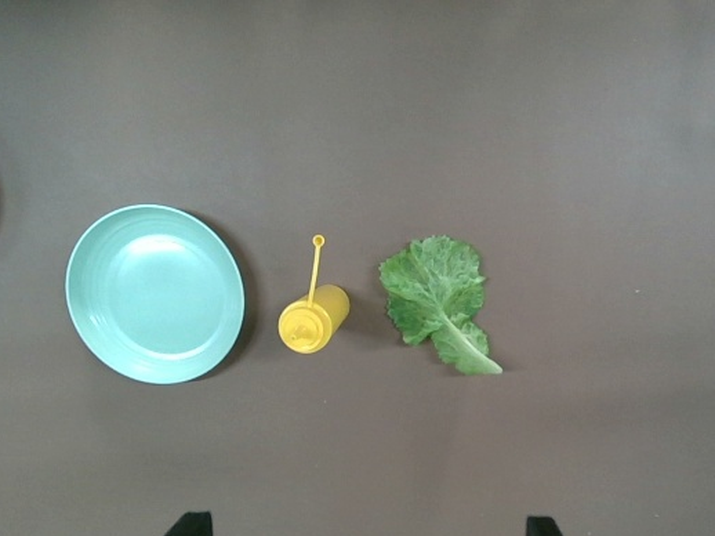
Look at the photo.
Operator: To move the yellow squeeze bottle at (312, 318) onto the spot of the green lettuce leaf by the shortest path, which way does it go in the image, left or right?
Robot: Right.
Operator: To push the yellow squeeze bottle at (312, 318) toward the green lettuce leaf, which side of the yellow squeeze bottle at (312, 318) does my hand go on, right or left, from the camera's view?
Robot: Left.
